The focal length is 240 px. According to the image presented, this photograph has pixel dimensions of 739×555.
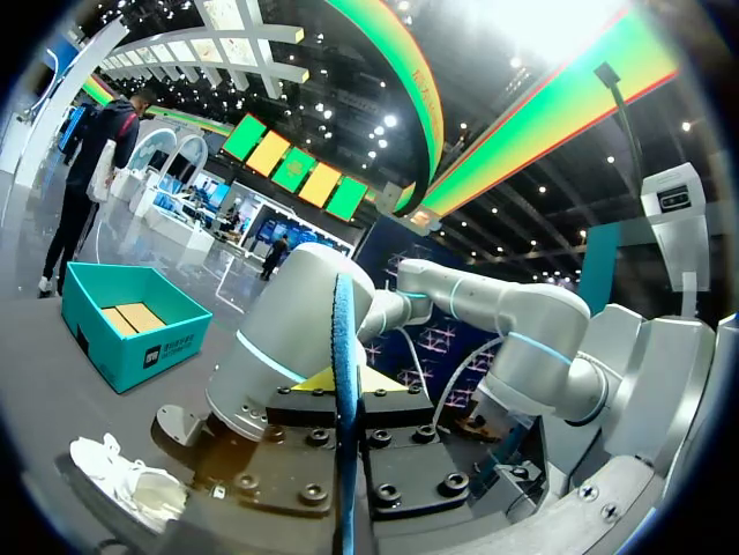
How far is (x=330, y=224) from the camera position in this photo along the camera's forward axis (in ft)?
23.761

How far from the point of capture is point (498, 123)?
10.946ft

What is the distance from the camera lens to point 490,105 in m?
3.370

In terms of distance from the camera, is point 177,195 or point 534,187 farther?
point 534,187

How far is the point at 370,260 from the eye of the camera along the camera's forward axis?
2.173 m

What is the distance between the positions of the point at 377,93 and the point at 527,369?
223.67 inches

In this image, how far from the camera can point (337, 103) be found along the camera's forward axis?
4977 millimetres

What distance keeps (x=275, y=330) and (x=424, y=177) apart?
18.928 feet

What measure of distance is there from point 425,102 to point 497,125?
55.43 inches

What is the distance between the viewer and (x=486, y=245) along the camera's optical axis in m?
7.148

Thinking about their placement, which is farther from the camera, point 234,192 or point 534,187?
point 234,192

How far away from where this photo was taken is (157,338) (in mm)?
371

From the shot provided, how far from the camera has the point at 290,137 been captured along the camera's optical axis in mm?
6713

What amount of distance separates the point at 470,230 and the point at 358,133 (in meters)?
4.559

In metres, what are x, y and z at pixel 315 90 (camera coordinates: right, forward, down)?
(-1.086, 4.766, -4.606)

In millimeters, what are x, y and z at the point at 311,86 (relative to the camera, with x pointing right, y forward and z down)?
(-1193, 4648, -4690)

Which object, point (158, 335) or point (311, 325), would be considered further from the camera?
point (158, 335)

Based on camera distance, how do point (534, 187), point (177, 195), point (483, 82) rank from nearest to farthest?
1. point (483, 82)
2. point (177, 195)
3. point (534, 187)

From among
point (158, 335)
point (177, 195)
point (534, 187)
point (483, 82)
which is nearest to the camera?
point (158, 335)

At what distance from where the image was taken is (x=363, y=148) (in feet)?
20.631

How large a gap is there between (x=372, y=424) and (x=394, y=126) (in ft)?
20.070

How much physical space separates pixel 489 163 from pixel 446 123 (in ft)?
4.330

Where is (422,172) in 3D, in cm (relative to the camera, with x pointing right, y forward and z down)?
(143.2, 513.4, -234.6)
